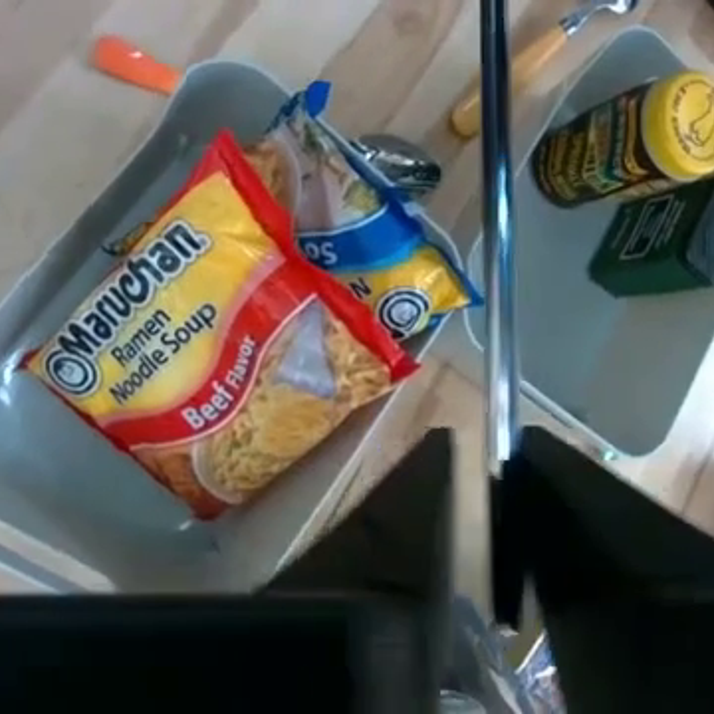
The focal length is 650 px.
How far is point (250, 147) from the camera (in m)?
0.24
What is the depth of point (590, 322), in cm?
40.8
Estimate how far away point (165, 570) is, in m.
0.28
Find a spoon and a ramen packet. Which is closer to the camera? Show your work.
Spoon: pixel (534, 56), depth ≈ 38.1 cm
Ramen packet: pixel (217, 356), depth ≈ 23.6 cm
Compare the depths: 23.6 < 38.1
Closer to the camera: ramen packet
